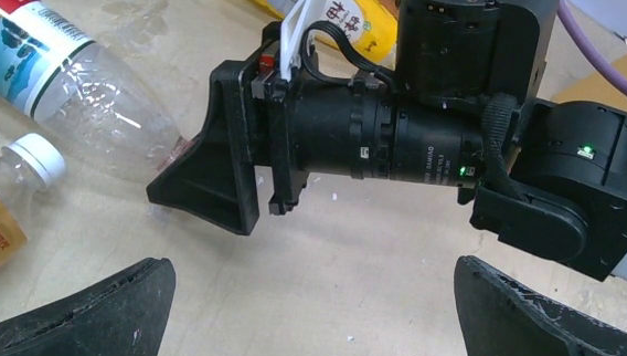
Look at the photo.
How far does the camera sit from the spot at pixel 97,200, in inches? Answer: Around 12.9 inches
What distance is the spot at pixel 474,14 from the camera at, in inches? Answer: Around 7.7 inches
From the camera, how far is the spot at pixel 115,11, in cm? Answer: Around 37.4 centimeters
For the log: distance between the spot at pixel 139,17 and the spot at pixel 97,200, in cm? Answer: Around 15.3 centimeters
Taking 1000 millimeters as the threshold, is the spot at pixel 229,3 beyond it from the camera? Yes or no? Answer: No
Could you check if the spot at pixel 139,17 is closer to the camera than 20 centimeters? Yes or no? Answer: No
